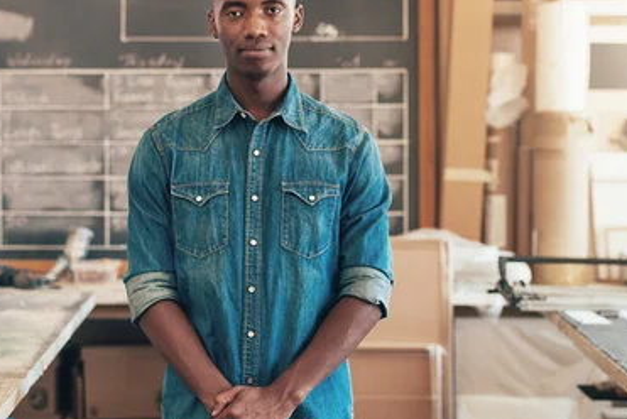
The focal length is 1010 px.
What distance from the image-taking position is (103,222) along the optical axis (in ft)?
12.3

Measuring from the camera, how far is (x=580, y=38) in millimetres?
3517

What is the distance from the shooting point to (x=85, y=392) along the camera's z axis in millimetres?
3565

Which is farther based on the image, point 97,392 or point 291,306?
point 97,392

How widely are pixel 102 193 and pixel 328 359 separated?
221 cm

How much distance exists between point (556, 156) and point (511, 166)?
0.22 m

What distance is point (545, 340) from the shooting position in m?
3.20

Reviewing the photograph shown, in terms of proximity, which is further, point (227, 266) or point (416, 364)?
point (416, 364)

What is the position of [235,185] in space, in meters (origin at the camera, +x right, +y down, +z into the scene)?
(-0.14, -0.04, 1.75)

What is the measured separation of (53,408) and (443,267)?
4.89 feet

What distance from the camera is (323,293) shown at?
69.6 inches

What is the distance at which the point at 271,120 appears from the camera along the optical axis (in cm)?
178

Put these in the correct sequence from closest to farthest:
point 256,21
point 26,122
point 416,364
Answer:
1. point 256,21
2. point 416,364
3. point 26,122

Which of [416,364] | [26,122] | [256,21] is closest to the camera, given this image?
[256,21]

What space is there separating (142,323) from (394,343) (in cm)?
151

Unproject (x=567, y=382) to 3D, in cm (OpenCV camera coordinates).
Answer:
(79, 54, 321)

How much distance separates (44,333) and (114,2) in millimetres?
1771

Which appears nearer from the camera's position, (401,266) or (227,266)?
(227,266)

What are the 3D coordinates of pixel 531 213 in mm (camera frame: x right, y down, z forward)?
(770, 15, 3623)

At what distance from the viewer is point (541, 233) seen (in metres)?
3.53

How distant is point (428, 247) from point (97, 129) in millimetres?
1356

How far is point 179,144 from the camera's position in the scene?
1779mm

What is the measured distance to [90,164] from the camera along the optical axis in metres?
3.73
